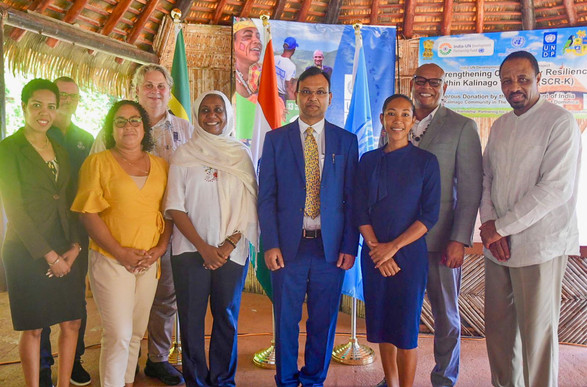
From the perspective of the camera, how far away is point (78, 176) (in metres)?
2.67

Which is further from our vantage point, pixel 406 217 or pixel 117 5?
pixel 117 5

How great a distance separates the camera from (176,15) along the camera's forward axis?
3.62m

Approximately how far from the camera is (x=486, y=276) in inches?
103

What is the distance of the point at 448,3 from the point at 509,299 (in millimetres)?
4299

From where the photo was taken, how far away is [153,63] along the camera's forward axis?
5.45 meters

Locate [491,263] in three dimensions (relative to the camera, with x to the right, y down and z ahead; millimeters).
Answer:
(1096, 385, 2568)

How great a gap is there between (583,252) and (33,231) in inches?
147

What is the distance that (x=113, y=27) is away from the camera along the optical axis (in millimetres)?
4926

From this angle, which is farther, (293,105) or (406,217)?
(293,105)

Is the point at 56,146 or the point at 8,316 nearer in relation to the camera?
the point at 56,146

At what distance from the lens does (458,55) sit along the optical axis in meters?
5.64

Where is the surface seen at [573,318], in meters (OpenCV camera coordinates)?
(2.20, 0.98, 3.63)

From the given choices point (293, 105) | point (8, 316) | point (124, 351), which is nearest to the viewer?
point (124, 351)

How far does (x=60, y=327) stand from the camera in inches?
95.3

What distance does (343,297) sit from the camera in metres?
4.73

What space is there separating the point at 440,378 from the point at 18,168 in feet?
8.38

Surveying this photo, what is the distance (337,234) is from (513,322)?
1.08 meters

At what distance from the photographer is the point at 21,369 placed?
3.06 meters

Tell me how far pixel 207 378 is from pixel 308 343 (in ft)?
1.94

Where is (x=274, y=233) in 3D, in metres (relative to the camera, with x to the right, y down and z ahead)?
(-0.10, 0.21, 2.49)

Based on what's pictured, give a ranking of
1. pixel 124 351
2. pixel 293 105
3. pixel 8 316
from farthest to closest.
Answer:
1. pixel 293 105
2. pixel 8 316
3. pixel 124 351

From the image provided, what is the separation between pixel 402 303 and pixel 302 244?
0.60 meters
